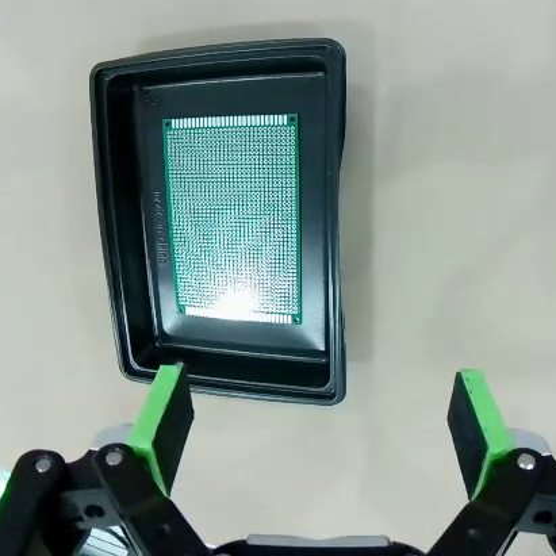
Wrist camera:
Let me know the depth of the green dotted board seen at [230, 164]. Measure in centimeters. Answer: 26.4cm
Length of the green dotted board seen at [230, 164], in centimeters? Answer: 11.8cm
